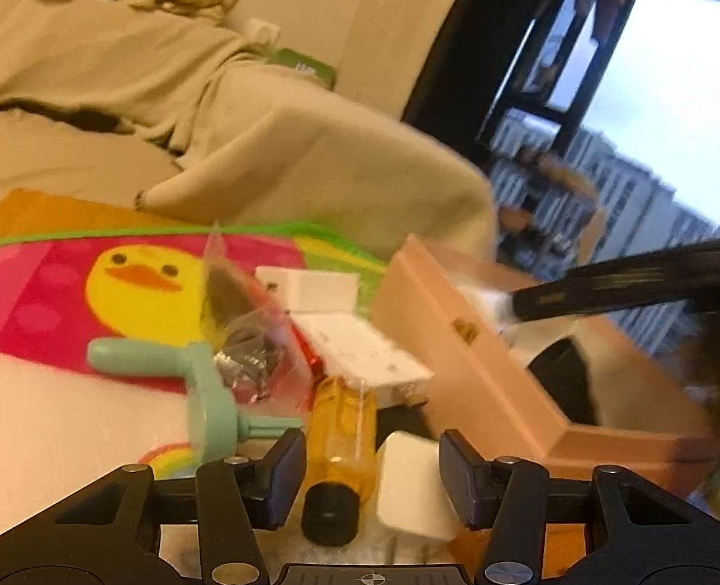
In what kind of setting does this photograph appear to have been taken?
It appears to have been taken indoors, in a living area beside a window.

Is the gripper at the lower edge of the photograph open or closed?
It appears open.

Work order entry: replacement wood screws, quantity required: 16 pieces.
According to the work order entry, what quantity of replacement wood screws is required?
The work order requires 16 pieces.

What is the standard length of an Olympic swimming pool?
50 metres.

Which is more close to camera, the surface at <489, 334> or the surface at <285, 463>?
The surface at <285, 463>

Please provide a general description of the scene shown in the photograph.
The photograph shows an assortment of small items, including a green handled object, an amber item with a black end and a white plug-like object, gathered beside an open light orange box. Behind them is a piece of furniture draped in beige fabric, and tall buildings are visible through a window. Black gripper parts appear along the lower edge of the view.

